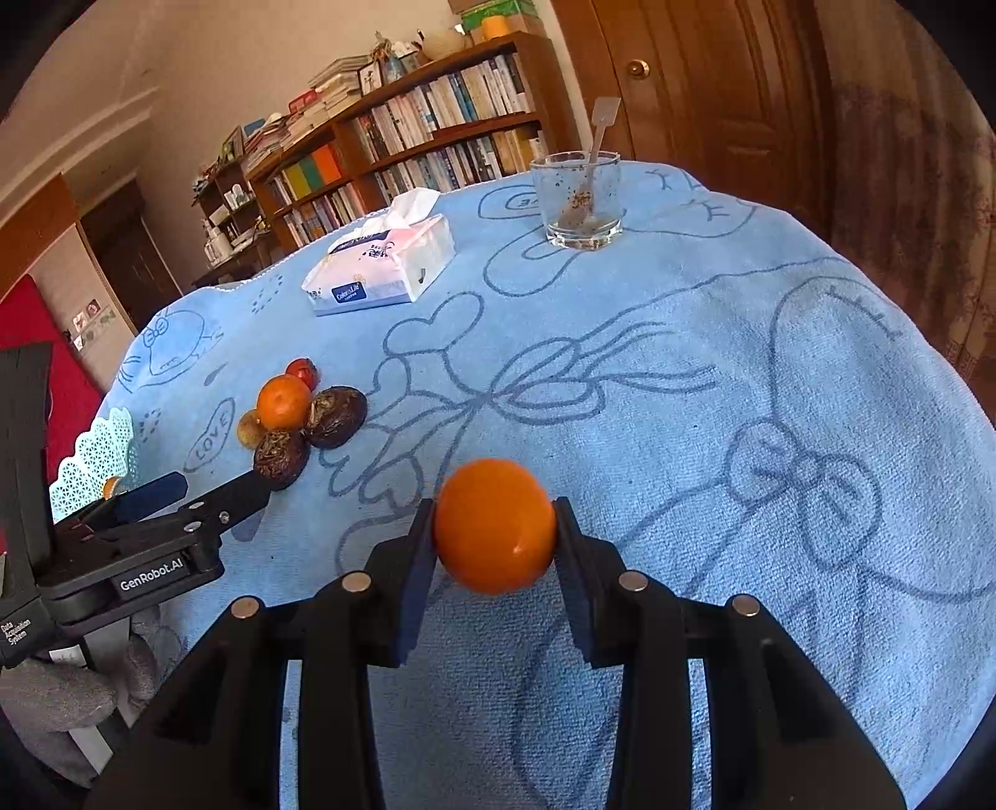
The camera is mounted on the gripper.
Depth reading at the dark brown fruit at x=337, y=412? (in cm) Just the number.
20
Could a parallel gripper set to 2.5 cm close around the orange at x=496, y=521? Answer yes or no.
No.
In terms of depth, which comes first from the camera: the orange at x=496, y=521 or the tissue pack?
orange
